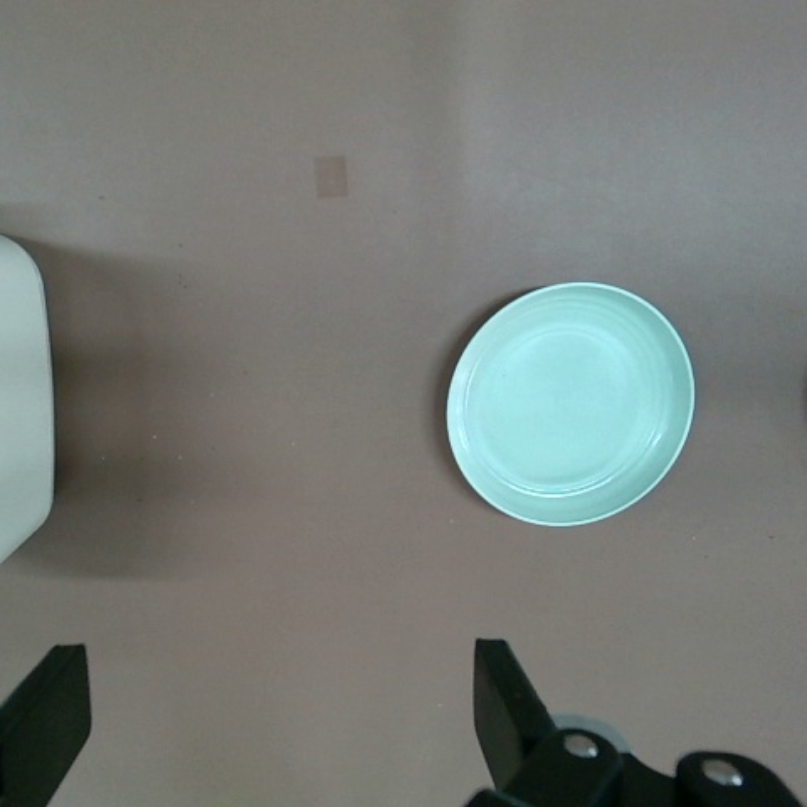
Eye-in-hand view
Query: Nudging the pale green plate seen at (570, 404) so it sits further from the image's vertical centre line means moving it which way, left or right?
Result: Right
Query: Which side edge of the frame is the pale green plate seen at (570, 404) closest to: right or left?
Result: Right
